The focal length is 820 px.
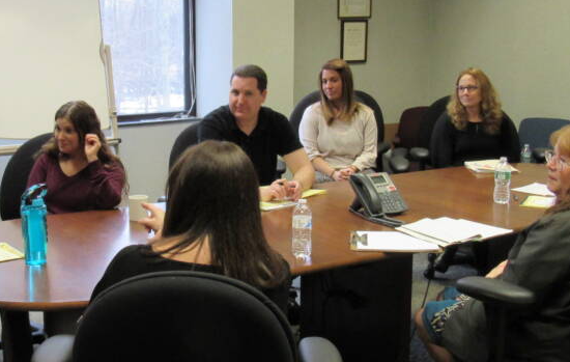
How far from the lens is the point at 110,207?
331 centimetres

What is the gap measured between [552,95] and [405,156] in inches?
47.7

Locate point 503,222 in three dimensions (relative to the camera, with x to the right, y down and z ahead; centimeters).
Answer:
(80, 15, 309)

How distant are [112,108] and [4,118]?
0.65 m

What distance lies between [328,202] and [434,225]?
1.80ft

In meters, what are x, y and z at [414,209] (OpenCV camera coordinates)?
(0.51, 0.11, 3.28)

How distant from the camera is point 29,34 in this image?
443 centimetres

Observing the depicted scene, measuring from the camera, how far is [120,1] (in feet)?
17.0

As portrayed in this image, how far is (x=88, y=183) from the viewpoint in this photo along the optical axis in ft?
10.7

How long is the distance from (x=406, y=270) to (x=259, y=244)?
127cm

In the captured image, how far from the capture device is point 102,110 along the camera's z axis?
15.5 feet

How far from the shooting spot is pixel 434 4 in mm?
6394

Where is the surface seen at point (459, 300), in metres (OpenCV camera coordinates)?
(0.54, 0.37, 2.60)

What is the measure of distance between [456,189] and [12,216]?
6.39 ft

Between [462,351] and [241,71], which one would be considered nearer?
[462,351]

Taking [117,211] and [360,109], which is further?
[360,109]

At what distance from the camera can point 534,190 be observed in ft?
12.1

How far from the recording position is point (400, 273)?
2913mm

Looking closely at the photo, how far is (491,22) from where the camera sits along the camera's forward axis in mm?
5972

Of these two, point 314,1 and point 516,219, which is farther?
point 314,1

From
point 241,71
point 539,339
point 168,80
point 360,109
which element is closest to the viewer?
point 539,339

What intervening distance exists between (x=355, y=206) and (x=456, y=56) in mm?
3383

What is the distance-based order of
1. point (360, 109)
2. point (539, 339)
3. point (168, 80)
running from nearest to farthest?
1. point (539, 339)
2. point (360, 109)
3. point (168, 80)
